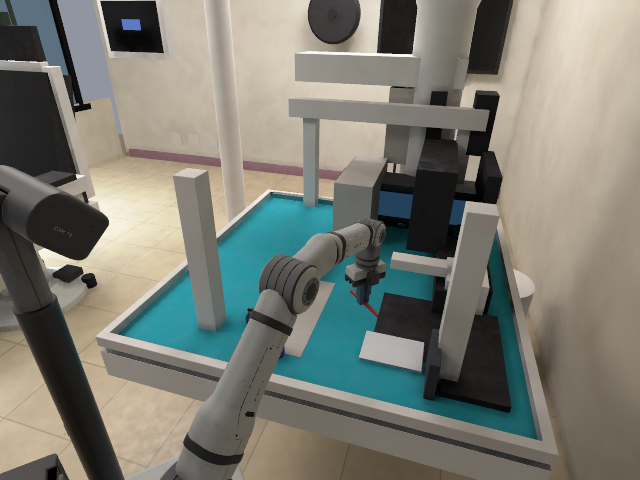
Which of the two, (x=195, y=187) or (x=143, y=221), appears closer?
(x=195, y=187)

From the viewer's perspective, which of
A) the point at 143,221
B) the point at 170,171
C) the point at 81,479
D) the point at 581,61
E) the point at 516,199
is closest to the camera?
the point at 81,479

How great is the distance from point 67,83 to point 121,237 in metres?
1.651

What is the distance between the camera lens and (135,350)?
3.993 feet

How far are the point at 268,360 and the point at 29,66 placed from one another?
2.960 metres

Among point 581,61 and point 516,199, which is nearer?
point 581,61

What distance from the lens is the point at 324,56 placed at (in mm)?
1926

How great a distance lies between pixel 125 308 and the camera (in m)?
2.932

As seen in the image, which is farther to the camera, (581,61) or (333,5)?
(333,5)

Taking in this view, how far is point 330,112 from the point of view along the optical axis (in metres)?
1.942

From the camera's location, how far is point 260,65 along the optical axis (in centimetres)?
511.3

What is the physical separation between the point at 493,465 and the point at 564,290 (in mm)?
1692

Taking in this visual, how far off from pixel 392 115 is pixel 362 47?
129.21 inches

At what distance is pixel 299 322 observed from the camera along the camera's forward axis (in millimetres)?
1362

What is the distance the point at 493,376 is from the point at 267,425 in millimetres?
1365

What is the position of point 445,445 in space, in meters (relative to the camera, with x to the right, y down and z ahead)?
(0.323, 0.529, 1.011)

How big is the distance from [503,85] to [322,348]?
4317 millimetres

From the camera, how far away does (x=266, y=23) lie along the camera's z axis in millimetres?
4858

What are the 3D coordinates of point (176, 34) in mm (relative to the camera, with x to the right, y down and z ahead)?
(-1918, -2747, 5251)

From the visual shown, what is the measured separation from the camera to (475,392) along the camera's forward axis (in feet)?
3.557

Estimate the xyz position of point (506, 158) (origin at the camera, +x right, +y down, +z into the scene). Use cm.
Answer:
(226.0, -98.8, 476.0)

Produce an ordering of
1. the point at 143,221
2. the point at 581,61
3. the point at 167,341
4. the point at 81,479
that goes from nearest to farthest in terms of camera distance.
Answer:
the point at 167,341 → the point at 81,479 → the point at 581,61 → the point at 143,221

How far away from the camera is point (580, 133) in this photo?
246.2 cm
